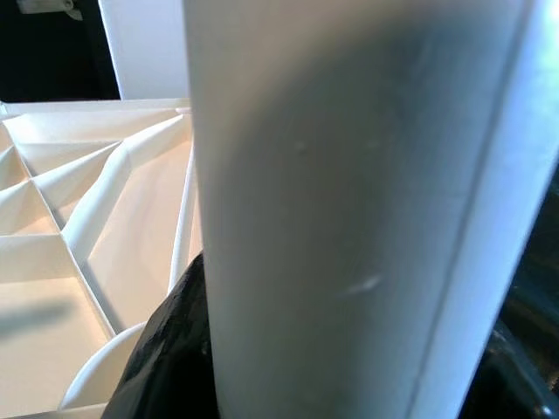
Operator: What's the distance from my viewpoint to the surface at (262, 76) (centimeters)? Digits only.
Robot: 4.1
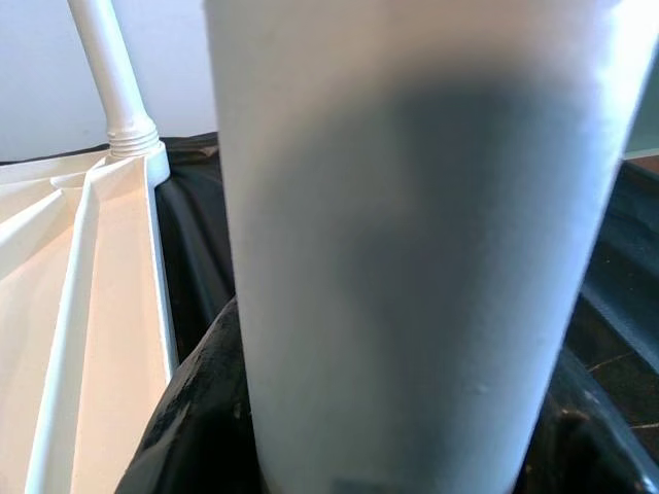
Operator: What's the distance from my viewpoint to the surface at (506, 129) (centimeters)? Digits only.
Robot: 4.4
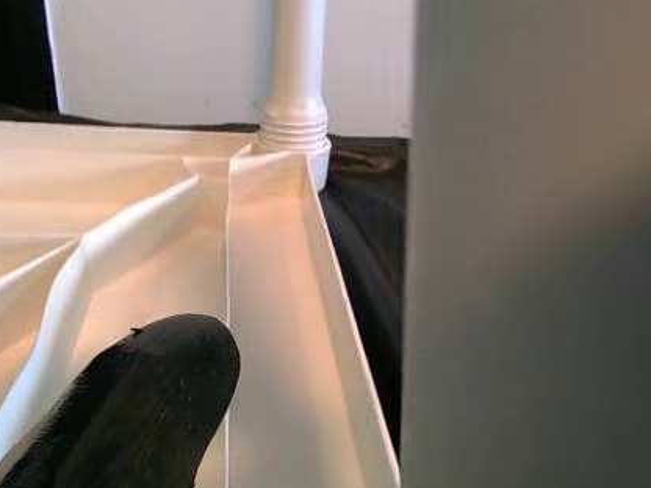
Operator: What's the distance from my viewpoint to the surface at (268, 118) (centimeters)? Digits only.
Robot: 53.9
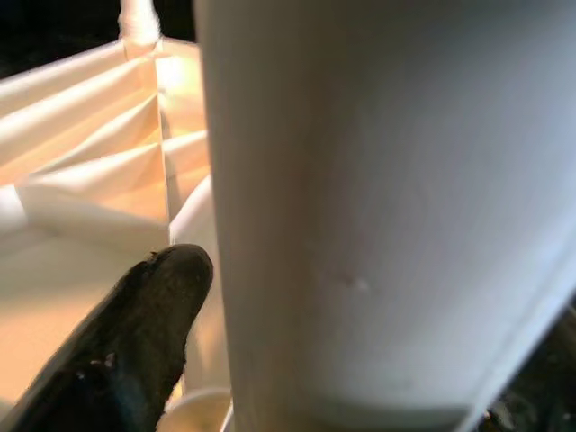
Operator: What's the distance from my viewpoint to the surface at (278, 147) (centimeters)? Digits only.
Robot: 5.0
